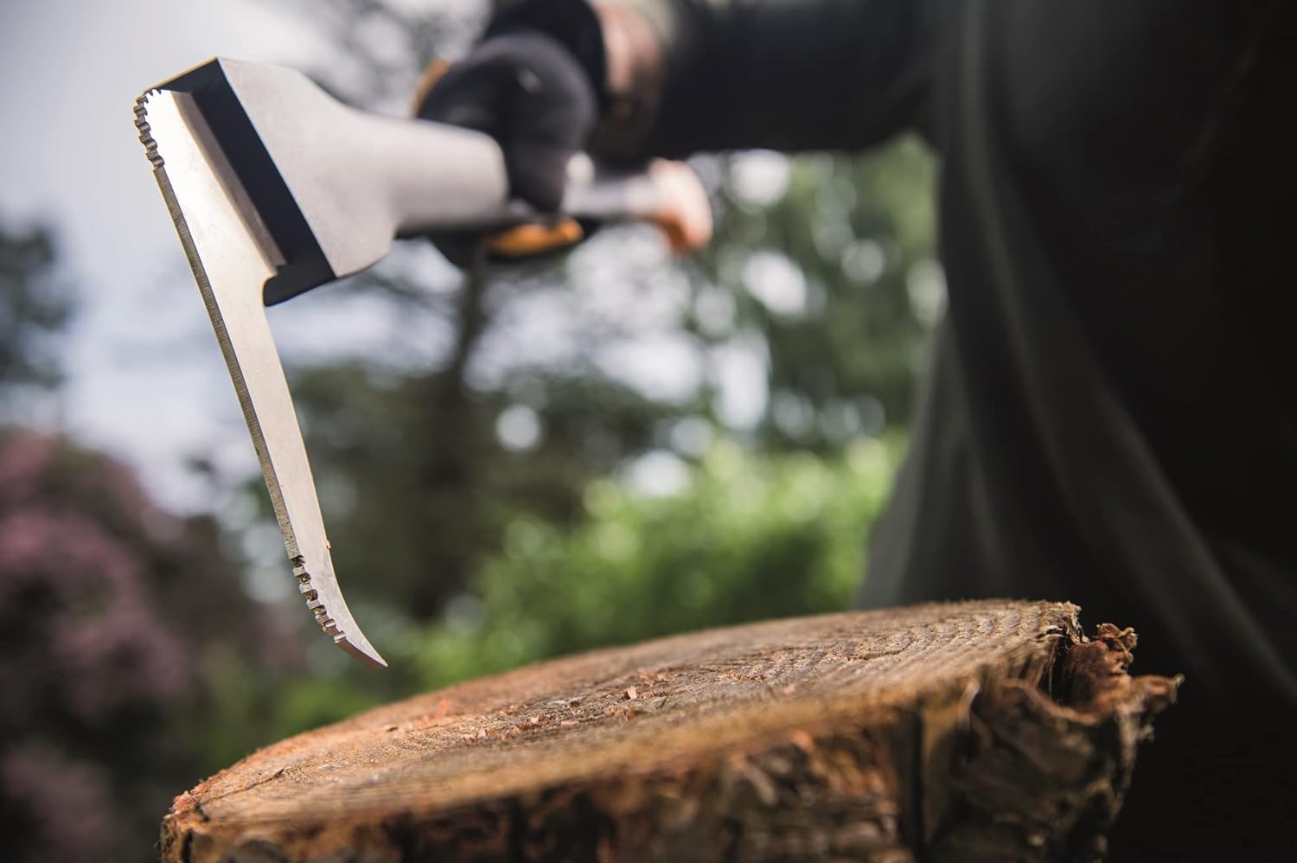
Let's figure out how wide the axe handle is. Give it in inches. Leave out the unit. 1.5
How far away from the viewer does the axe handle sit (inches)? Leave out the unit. 24.0
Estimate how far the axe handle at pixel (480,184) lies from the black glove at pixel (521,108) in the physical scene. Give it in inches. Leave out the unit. 2.0
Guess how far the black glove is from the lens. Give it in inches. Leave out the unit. 24.9
